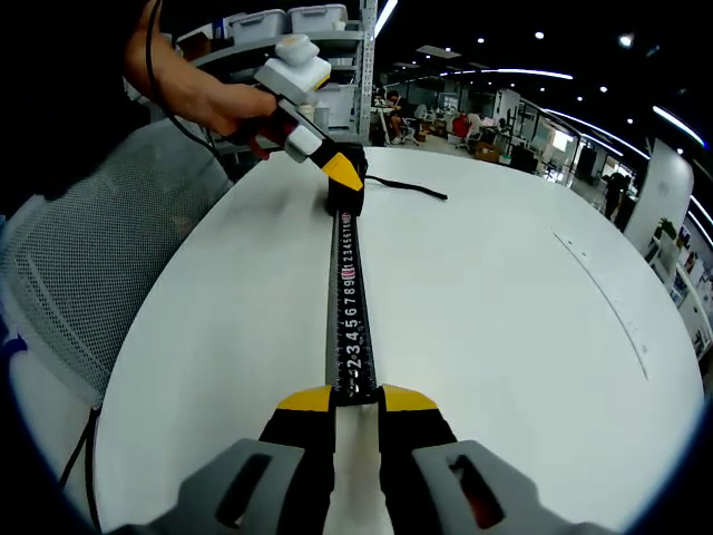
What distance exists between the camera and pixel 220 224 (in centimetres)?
26.8

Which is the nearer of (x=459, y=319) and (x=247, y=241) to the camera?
(x=459, y=319)

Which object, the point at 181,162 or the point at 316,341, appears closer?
the point at 316,341

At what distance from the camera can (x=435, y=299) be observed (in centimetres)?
18.9

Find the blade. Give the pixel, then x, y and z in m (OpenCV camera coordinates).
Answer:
[350, 301], at (-0.008, 0.018, 0.166)

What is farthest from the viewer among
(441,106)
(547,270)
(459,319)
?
(441,106)

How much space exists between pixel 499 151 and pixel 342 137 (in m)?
4.117

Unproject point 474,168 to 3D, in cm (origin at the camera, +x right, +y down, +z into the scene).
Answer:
(29.9, -28.4, 52.8)

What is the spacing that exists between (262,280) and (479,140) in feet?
16.543

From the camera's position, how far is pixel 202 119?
165mm

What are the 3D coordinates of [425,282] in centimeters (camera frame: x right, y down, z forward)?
(5.6, 0.6, 20.3)

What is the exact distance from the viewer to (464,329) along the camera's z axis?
16.6cm

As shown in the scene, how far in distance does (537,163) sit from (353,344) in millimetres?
5216

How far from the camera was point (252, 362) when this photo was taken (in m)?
0.139

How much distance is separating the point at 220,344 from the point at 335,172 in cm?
19.4

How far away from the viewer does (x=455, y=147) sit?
4.151 metres

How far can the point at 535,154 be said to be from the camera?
129.73 inches

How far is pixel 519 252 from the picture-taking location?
0.817 ft
